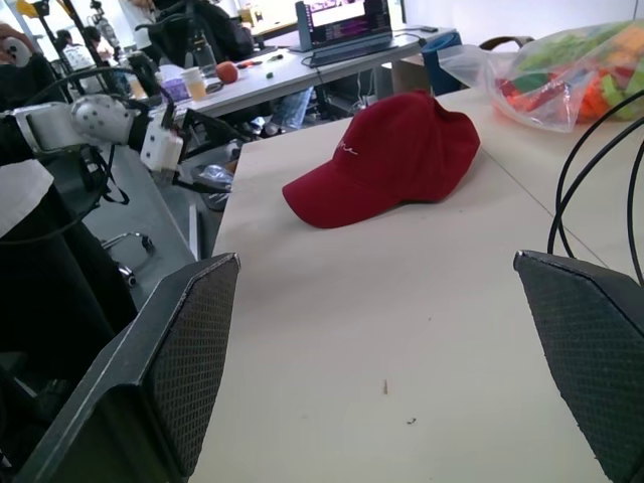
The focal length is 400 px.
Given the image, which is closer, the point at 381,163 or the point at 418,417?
the point at 418,417

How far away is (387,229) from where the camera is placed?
0.47 meters

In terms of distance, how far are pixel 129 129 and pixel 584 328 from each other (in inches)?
19.19

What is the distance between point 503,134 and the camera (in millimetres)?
608

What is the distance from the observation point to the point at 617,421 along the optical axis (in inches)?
2.64

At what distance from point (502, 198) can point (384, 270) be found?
183 millimetres

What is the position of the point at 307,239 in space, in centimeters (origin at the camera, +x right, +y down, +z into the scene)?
(-1.2, -0.1, 49.3)

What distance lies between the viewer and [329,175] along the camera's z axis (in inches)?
21.47

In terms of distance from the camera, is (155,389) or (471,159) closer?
(155,389)

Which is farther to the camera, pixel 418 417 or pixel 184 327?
pixel 418 417

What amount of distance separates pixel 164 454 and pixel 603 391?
7.6cm

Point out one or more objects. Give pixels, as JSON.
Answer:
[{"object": "background laptop", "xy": [344, 20]}]

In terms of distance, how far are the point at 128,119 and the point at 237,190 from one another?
0.755ft

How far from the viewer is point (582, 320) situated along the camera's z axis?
0.07m

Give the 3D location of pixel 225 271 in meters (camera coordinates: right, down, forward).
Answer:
(-0.021, 0.007, 0.090)

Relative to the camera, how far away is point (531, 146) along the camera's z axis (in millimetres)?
562

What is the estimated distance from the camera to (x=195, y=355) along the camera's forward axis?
2.80 inches

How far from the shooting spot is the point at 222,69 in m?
1.62
